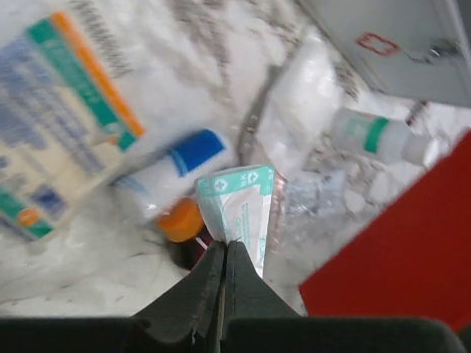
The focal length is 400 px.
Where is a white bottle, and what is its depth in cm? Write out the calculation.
Position in the image: (385, 139)
Opposite edges: (380, 160), (390, 119)
Span in the image = sqrt((390 - 380)^2 + (160 - 119)^2) = 42 px
Real span: about 4.1 cm
Depth = focal length * real span / span in the image = 400 * 4.1 / 42 = 39.0 cm
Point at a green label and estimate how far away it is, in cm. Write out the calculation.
Position in the image: (43, 31)
Opposite edges: (36, 23), (127, 147)
Span in the image = sqrt((127 - 36)^2 + (147 - 23)^2) = 154 px
Real span: about 7.9 cm
Depth = focal length * real span / span in the image = 400 * 7.9 / 154 = 20.5 cm
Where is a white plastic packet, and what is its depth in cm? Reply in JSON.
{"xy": [235, 197], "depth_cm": 14.1}
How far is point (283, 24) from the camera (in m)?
0.31
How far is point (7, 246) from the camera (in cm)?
21.2
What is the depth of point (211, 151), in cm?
26.2
